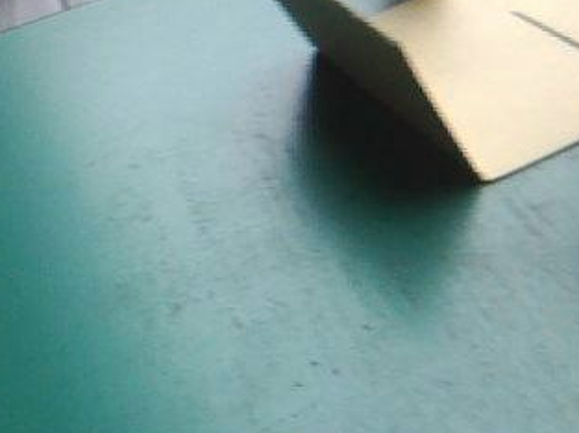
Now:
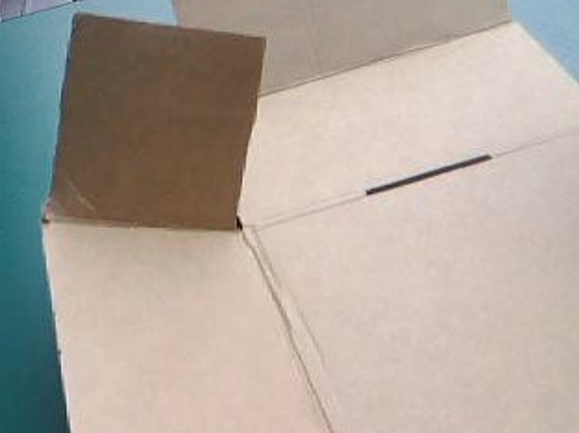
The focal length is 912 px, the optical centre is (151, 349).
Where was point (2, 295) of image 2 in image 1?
[30, 300]
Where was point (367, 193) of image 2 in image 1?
moved
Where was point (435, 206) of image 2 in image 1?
moved
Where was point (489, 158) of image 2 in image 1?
moved
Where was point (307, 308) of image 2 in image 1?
moved
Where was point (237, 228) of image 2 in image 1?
moved
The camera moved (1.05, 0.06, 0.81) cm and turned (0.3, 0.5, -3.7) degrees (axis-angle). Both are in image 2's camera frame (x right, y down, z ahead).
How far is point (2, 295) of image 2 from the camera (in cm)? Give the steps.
In image 1: (30, 300)
Lens distortion: small
Without the rotation = (30, 300) rotated by (-0.3, -0.5, 3.7) degrees = (25, 297)
Shift in x = 25 - 2 = 23 px
Pixels from centre = 25 - 151 = -126 px
Depth = (focal length · move right - pixels from centre · move ahead) / shift = (912 · 1.05 - (-126) · 0.81) / 23 = (957.6 - (-102.06)) / 23 = 1059.66 / 23 = 46.1 cm
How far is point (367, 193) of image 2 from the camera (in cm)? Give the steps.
In image 1: it moved, so can't triangulate
Depth by eye ≈ 38.5 cm
